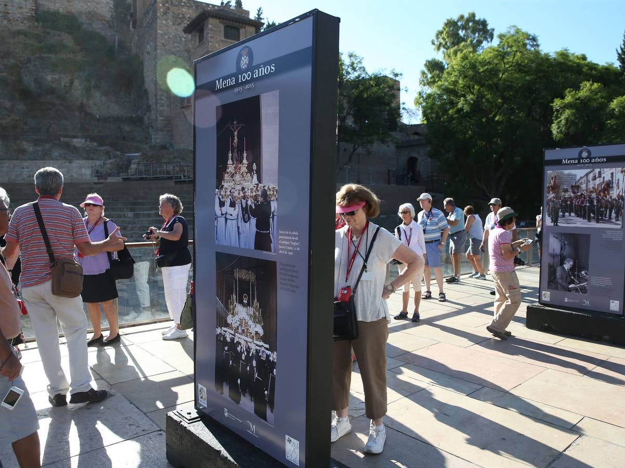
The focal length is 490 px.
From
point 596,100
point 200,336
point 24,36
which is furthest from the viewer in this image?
point 24,36

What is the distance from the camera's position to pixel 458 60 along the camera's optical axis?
125ft

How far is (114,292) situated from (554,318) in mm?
5827

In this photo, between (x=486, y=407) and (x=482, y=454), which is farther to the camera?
(x=486, y=407)

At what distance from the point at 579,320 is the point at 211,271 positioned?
5.54 meters

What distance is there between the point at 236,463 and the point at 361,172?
152 feet

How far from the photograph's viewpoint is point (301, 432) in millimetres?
2564

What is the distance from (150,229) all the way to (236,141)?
127 inches

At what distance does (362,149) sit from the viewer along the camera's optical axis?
47344mm

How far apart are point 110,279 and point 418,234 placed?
14.3 ft

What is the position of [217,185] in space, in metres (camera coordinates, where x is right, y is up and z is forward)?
(-0.60, 0.31, 3.13)

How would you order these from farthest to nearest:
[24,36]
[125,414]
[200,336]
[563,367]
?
[24,36] > [563,367] > [125,414] > [200,336]

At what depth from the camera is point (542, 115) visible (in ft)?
121

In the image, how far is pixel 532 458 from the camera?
3502 millimetres

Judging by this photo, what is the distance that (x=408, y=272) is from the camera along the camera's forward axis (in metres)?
3.60

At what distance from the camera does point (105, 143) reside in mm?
40609

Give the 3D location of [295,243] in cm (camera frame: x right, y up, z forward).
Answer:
(-9, -5, 254)

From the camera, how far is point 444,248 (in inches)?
472

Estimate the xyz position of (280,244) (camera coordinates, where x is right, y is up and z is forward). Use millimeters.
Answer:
(-171, -54, 2636)

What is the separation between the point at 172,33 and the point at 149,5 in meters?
5.56

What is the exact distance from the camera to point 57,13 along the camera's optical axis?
51.4 m

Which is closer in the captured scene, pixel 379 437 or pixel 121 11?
pixel 379 437

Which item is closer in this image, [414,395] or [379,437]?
[379,437]
